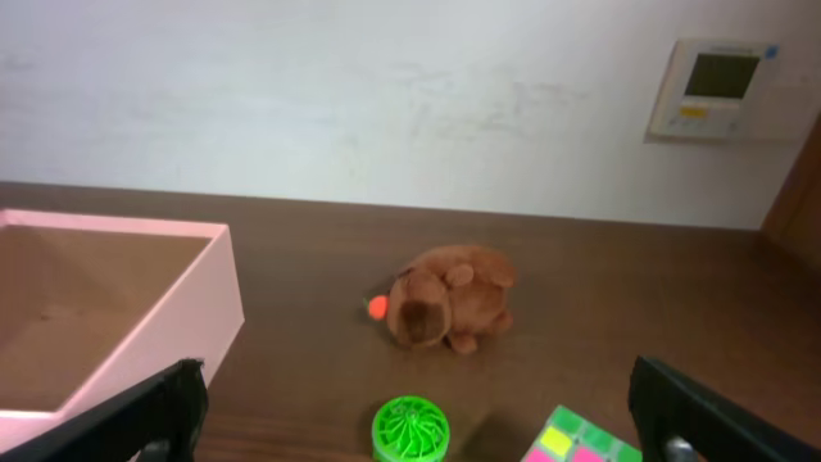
### Is the brown plush toy at (445, 300)'s width under 20 cm?
yes

### Please report the distance between the lens and the multicoloured puzzle cube at (574, 442). (Unit: cm) Digits only.
24.0

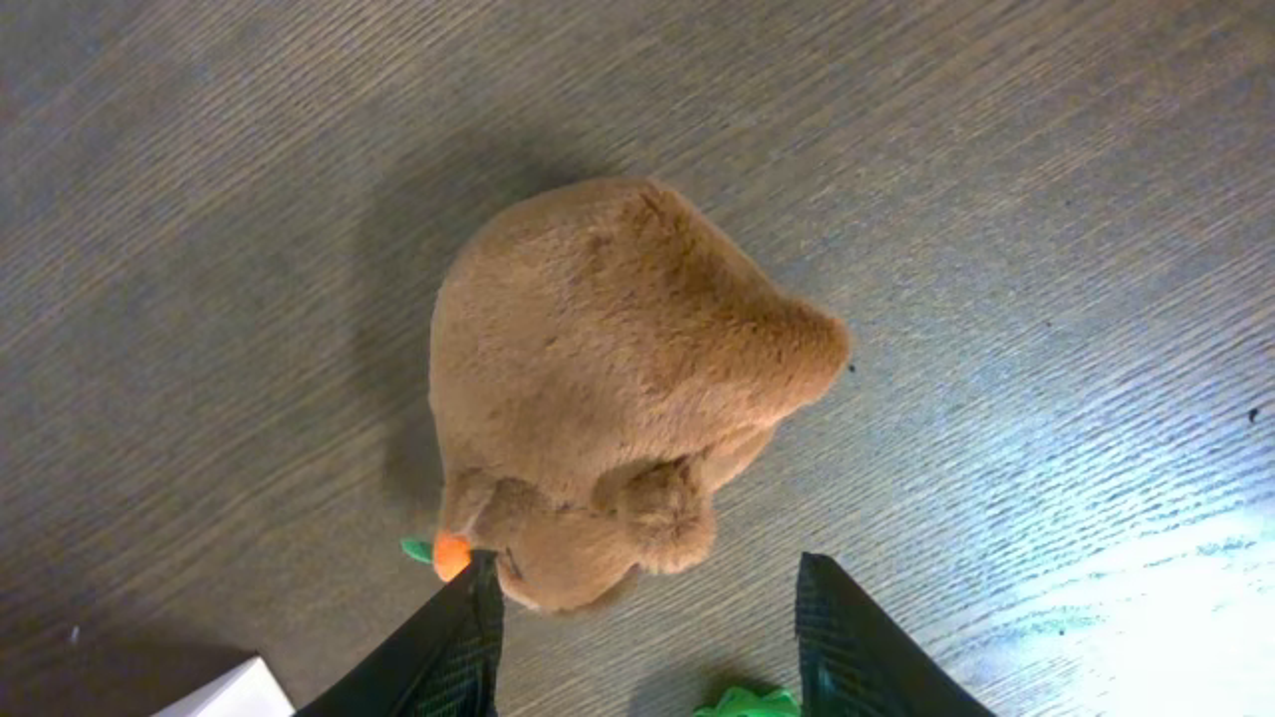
### Please report the distance between the lens and the brown plush toy at (626, 359). (Unit: cm) Digits only.
13.4

